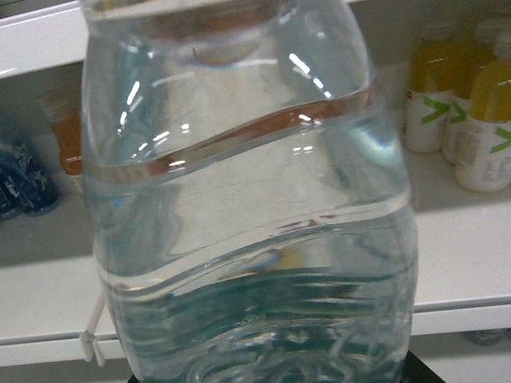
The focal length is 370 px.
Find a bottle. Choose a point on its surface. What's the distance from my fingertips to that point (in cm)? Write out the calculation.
Where the fingertips would meet: at (262, 310), depth ≈ 10.1 cm
Bottle: at (437, 61), depth ≈ 47.7 cm
Forward = object depth - fingertip depth = 47.7 - 10.1 = 37.6 cm
Right of the fingertips ≈ 26.5 cm
Down from the fingertips ≈ -24.2 cm
Total distance = √(forward² + right² + down²) = √(37.6² + 26.5² + (-24.2)²) = 52.0 cm
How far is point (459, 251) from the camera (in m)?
0.400
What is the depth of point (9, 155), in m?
0.580
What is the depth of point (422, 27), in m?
0.479
